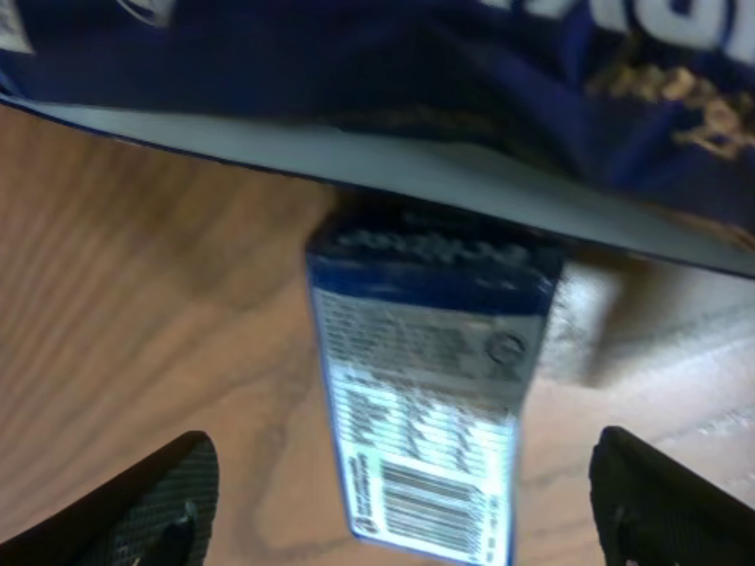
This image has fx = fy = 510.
[request] If the picture were reflected across its vertical centre line, is the blue wrapper located at (718, 107) then to the right or left of the blue packet located at (431, 282)? Return JSON.
[reply] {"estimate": "left"}
[request] If the photo were read like a map with north at the top, which of the blue wrapper located at (718, 107) or the blue packet located at (431, 282) would be further north? Return JSON.
[reply] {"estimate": "the blue wrapper"}
[request] Taking image rows numbered from the top, is the row of the blue wrapper located at (718, 107) minus the row of the blue packet located at (431, 282) positive or negative? Return JSON.
[reply] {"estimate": "negative"}
